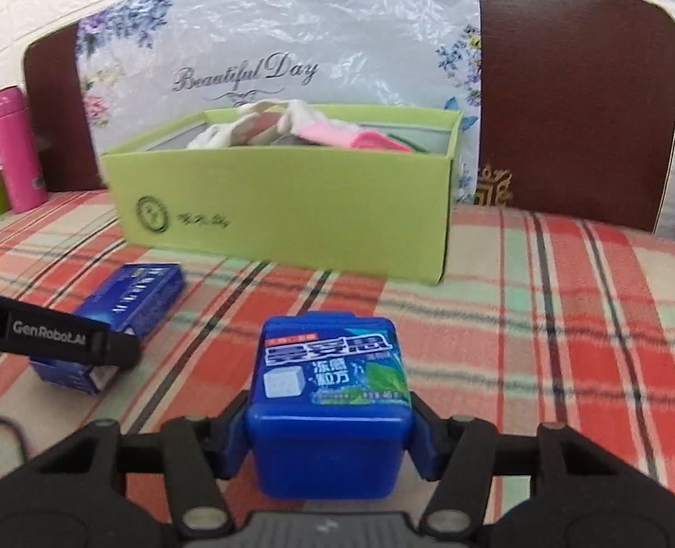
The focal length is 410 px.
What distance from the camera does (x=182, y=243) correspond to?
32.2 cm

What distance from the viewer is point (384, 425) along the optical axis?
0.351 feet

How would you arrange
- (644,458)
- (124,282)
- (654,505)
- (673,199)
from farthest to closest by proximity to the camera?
1. (673,199)
2. (124,282)
3. (644,458)
4. (654,505)

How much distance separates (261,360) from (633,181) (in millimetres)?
403

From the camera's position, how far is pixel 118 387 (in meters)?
0.203

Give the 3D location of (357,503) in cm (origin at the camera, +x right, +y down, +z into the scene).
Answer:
(0.8, 8.4, 13.6)

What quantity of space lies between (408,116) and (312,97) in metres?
0.099

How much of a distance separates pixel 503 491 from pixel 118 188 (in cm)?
34.5

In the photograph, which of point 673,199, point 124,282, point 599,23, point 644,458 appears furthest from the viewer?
point 673,199

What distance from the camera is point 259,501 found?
14.0cm

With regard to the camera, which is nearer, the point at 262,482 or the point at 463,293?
the point at 262,482

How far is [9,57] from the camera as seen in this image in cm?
47.1

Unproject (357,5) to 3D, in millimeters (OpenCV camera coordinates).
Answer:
(20, -254, 333)

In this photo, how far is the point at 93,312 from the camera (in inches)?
8.68

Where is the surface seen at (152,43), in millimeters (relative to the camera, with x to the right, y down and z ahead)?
(-212, -271, 395)

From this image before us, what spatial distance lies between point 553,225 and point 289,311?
0.249m

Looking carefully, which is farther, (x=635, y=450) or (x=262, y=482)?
(x=635, y=450)

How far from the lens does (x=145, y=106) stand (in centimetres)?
44.0

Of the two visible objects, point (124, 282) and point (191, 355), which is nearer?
point (191, 355)

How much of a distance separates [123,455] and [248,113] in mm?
310

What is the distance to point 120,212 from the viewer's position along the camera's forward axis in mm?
326

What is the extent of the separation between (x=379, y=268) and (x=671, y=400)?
209 millimetres

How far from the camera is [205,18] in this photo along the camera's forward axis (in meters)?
0.369
